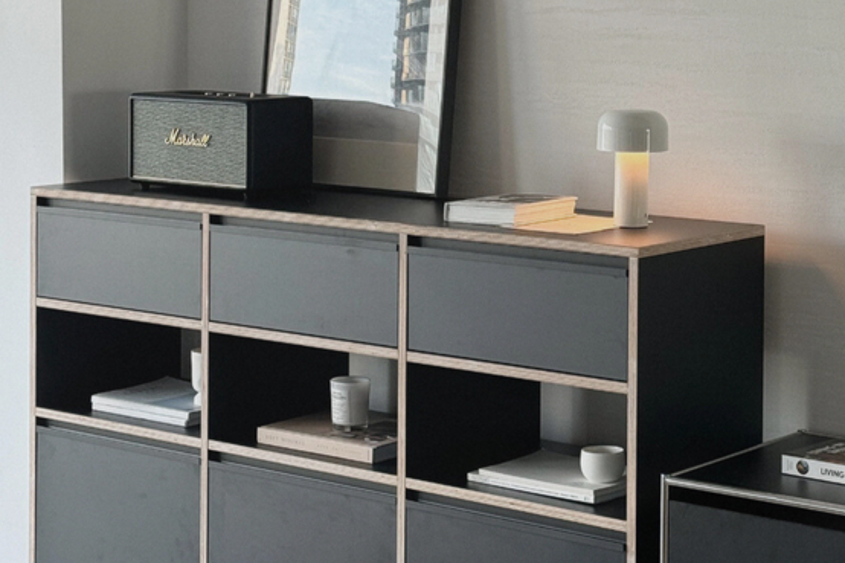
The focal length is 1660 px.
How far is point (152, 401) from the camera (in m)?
3.803
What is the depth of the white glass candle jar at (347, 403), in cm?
357.2
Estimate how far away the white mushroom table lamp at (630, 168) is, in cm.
315.8
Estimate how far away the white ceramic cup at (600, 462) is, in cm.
314.5
